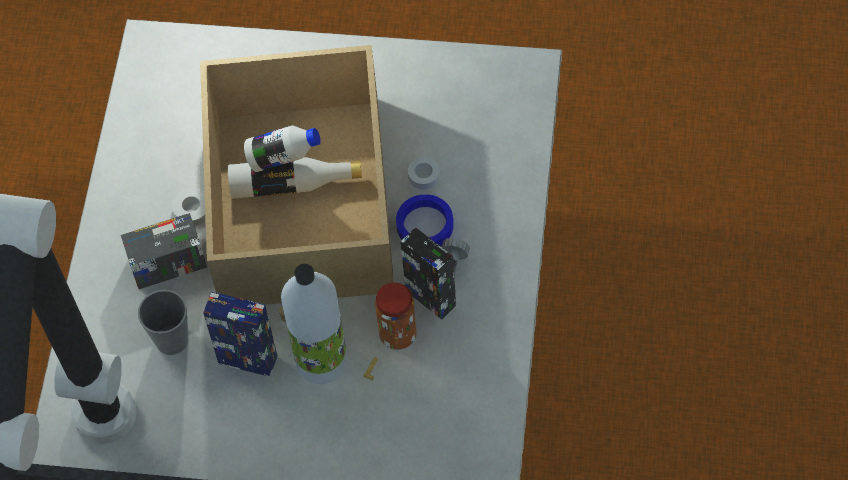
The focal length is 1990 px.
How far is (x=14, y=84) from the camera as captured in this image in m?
4.515

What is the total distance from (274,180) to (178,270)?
0.229 m

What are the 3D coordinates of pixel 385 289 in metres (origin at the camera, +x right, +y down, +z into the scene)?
(-0.063, 0.081, 3.263)

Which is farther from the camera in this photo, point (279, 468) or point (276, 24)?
point (276, 24)

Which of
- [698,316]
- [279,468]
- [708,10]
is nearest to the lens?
[279,468]

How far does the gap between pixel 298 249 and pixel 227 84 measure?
0.405m

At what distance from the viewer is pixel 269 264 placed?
3.289 meters

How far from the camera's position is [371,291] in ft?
11.156

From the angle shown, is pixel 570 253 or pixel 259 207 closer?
pixel 259 207

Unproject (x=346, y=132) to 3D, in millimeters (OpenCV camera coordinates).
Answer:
(-139, -193, 3572)

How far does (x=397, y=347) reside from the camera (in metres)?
3.342

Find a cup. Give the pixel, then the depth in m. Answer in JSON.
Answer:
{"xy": [165, 320], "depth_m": 3.377}

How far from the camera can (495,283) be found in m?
3.411

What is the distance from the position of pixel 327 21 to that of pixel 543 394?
106.1 cm

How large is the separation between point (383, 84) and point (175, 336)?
2.114 feet

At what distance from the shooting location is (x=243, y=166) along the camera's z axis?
3477 millimetres

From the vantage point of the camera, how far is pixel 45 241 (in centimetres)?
273.7

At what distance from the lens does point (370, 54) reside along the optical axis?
345.1 centimetres

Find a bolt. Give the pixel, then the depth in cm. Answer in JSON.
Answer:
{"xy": [456, 249], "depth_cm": 340.5}
